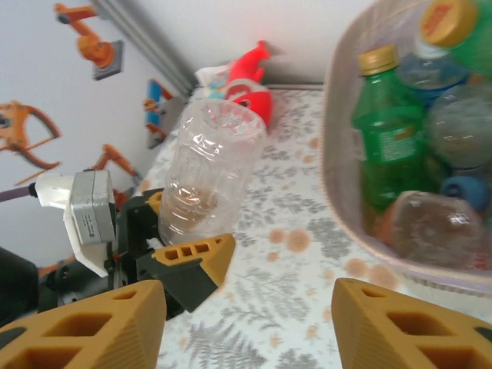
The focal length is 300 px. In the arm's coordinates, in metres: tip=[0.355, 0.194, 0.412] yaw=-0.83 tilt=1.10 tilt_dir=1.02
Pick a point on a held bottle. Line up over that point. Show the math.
Held bottle: pixel (207, 165)
Spot straight below the gripper: (398, 354)
Error right in the picture ≈ -0.070 m
Error up in the picture ≈ 0.115 m
Picture right, in the arm's axes = (cos(yaw), sin(yaw)) = (cos(-0.83), sin(-0.83)) = (0.675, -0.738)
Picture up, in the arm's axes = (-sin(yaw), cos(yaw)) = (0.738, 0.675)
Move = error right * picture right + error up * picture up = -0.070 * (0.675, -0.738) + 0.115 * (0.738, 0.675) = (0.038, 0.129) m
New position = tip + move = (0.355, 0.194) + (0.038, 0.129) = (0.393, 0.323) m
Distance to move = sqrt(0.038^2 + 0.129^2) = 0.134 m
Lined up before the move (within 0.02 m)? 0.134 >= 0.02, so no
